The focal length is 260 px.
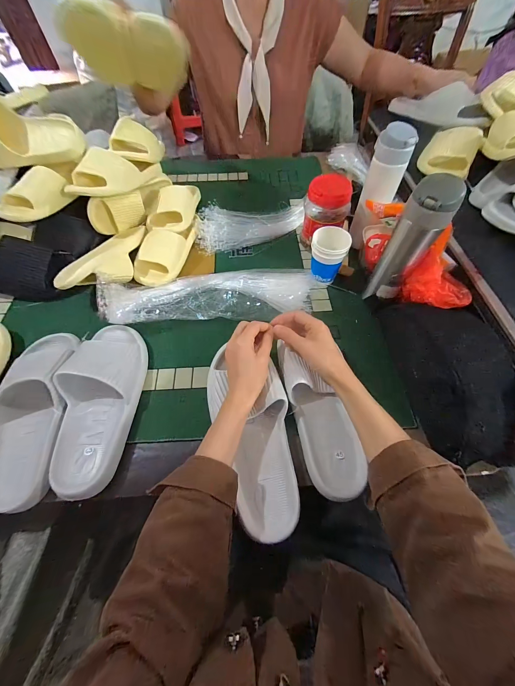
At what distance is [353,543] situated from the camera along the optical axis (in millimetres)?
409

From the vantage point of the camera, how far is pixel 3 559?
41.7 cm

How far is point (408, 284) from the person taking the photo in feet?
1.50

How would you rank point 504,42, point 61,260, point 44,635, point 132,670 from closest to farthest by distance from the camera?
point 132,670, point 44,635, point 61,260, point 504,42

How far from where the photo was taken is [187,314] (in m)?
0.52

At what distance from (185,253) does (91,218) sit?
0.21 m

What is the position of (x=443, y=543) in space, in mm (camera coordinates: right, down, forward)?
(171, 185, 240)

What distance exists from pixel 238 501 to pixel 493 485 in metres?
1.21

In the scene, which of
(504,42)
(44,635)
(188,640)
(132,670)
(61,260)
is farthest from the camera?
(504,42)

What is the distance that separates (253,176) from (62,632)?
108.8 centimetres

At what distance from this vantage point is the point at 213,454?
1.087ft

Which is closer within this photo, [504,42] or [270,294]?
[270,294]

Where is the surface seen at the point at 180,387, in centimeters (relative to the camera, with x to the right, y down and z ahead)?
(-13.2, 7.6, 44.8)

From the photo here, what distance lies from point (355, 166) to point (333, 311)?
0.57 meters

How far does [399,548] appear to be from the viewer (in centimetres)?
27.9

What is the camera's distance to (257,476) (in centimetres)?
36.1

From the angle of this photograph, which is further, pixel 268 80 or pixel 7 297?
pixel 268 80

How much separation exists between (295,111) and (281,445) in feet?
3.43

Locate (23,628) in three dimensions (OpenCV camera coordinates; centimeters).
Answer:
(-31.8, 38.7, 35.5)

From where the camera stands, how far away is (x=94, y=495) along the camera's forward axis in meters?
0.34

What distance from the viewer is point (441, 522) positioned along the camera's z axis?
24.6cm

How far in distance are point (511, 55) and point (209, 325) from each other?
1.20 meters

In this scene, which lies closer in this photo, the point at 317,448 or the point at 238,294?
the point at 317,448
